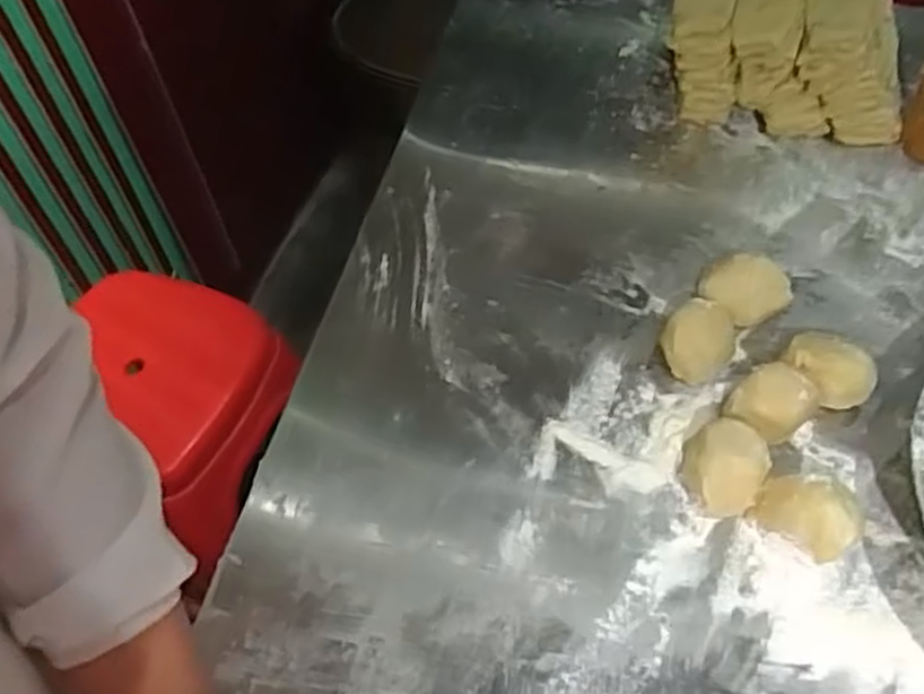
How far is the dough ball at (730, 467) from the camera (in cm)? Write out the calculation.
Endpoints: (724, 417), (724, 517)
Actual size ≈ 6.6 cm
Size in pixels = 517 - 417 = 100 px
Focal length ≈ 850 px
Distance from the camera = focal length * actual size / size in pixels = 850 * 6.6 / 100 = 56.1 cm
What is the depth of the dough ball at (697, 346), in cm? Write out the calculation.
Endpoints: (697, 297), (697, 384)
Actual size ≈ 6.3 cm
Size in pixels = 384 - 297 = 87 px
Distance from the camera = focal length * actual size / size in pixels = 850 * 6.3 / 87 = 61.6 cm
